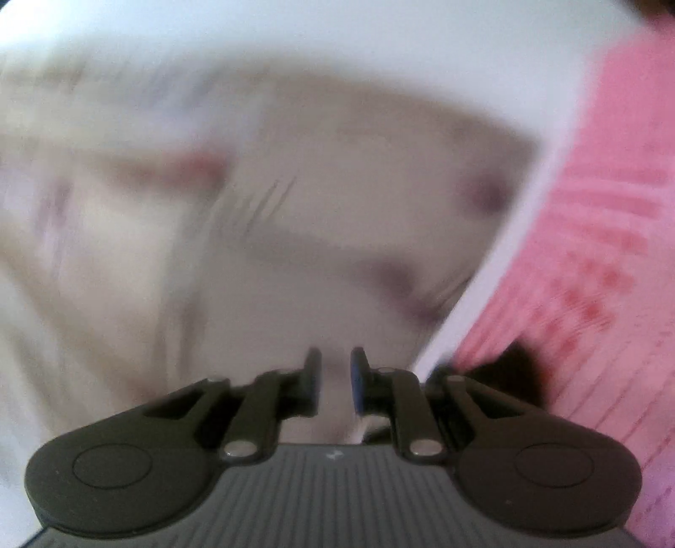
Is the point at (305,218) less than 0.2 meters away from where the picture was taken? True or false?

False

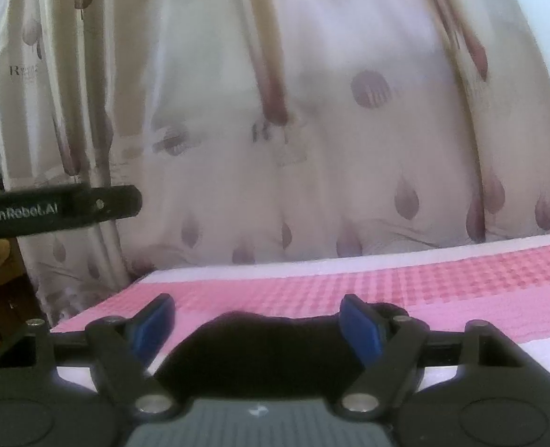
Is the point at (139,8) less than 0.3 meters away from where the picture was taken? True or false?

False

